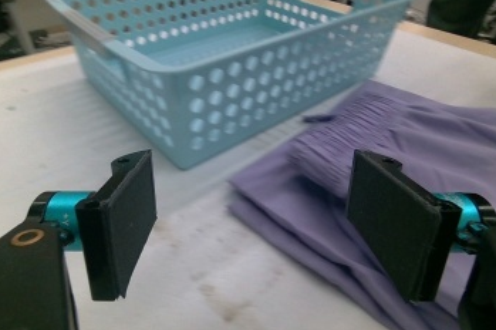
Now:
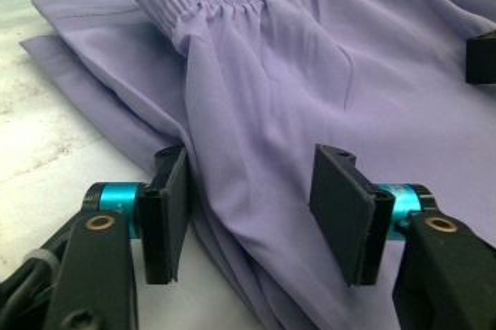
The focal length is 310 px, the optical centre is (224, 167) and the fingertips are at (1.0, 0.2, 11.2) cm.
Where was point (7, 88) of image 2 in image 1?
[227, 235]
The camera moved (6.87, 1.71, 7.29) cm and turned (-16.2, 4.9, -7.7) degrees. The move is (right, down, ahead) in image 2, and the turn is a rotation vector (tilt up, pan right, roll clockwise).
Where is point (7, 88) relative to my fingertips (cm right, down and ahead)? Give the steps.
Match in image 1: (227, 235)
Lens distortion: small
Corrected for the turn = (227, 235) rotated by (16.2, -4.9, 7.7) degrees = (197, 145)
Disparity in x = 197 − 7 = 190 px
Pixels from centre = 197 − 224 = -27 px
Depth = (focal length × move right − pixels from centre × move ahead) ÷ disparity = (310 × 6.87 − (-27) × 7.29) ÷ 190 = (2129.7 − (-196.83)) ÷ 190 = 2326.53 ÷ 190 = 12.2 cm
Right of the camera = (x − centre x) × depth ÷ focal length = (7 − 224) × 12.2 ÷ 310 = -8.5 cm
Down from the camera = (y − centre y) × depth ÷ focal length = (88 − 167) × 12.2 ÷ 310 = -3.1 cm
From the fingertips = (right, down, depth) − fingertips = (-8.5, -3.1, 12.2) − (1.0, 0.2, 11.2) = (-9.5, -3.3, 1.0) cm
Between the fingers? no
